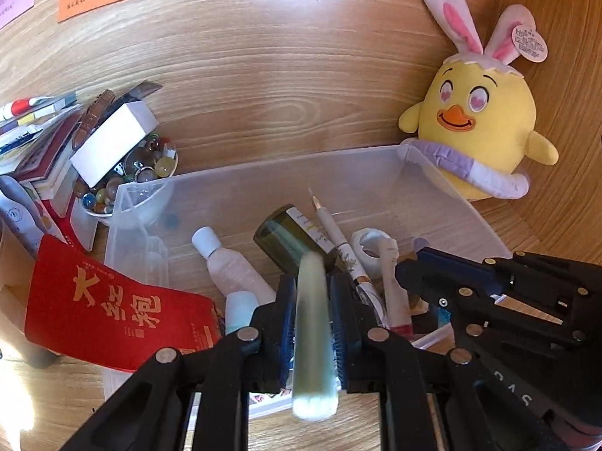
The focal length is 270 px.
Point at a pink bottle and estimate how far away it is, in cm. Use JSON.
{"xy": [231, 271], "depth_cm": 18.9}
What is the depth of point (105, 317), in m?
0.091
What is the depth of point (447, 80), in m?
0.250
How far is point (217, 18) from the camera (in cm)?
18.7
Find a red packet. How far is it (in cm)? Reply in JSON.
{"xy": [96, 316], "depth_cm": 8.6}
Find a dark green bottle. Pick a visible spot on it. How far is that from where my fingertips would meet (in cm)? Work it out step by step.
Where the fingertips would meet: at (314, 284), depth ~ 13.1 cm
Dark green bottle: at (287, 235), depth ~ 17.8 cm
Forward = object depth - fingertip depth = 17.8 - 13.1 = 4.7 cm
Right of the fingertips ~ -1.8 cm
Down from the fingertips ~ -2.1 cm
Straight-line distance = sqrt(forward**2 + right**2 + down**2) = sqrt(4.7**2 + (-1.8)**2 + (-2.1)**2) = 5.5 cm
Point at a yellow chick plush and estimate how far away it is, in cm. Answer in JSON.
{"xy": [474, 120], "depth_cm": 22.9}
